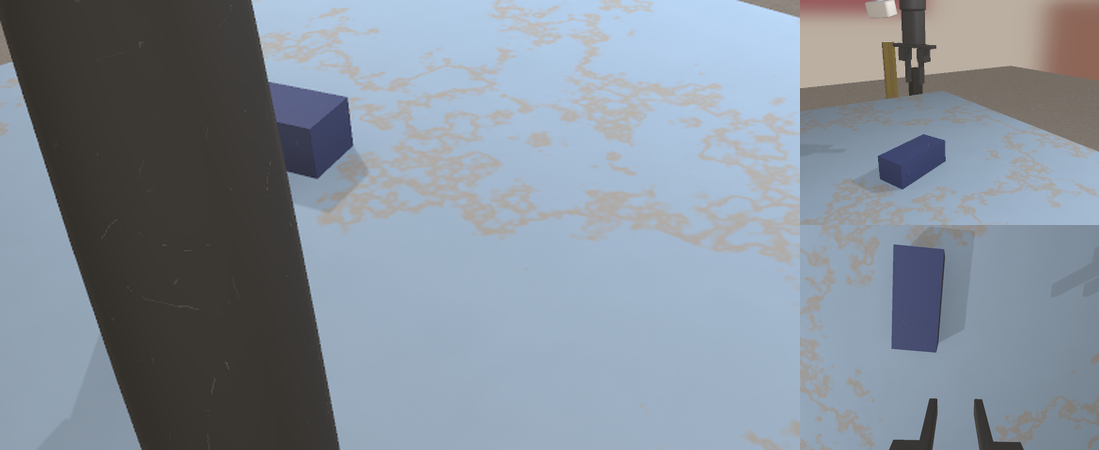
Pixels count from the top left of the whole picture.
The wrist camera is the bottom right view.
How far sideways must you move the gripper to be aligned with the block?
0.043 metres left
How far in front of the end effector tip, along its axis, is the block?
0.098 metres
